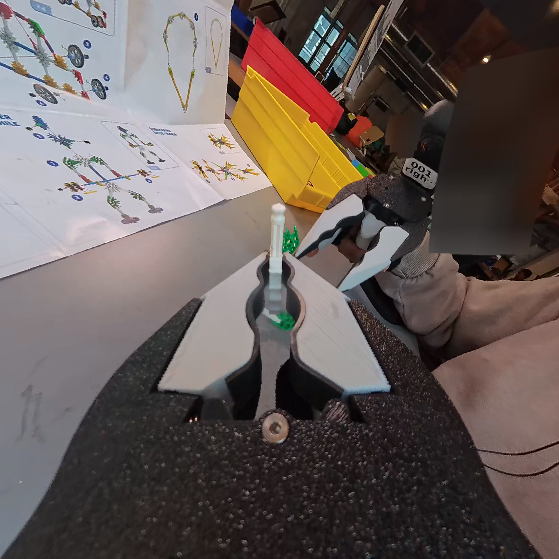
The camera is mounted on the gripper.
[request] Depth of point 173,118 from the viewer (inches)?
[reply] Approximately 13.5 in.
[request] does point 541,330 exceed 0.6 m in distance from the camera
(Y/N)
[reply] N
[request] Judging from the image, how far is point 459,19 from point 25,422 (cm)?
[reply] About 634.4 cm.
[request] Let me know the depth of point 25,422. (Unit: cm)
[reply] It's about 10.5 cm away.
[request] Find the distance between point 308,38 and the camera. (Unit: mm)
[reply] It's roughly 4484 mm from the lens.
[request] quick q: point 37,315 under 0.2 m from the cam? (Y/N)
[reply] Y
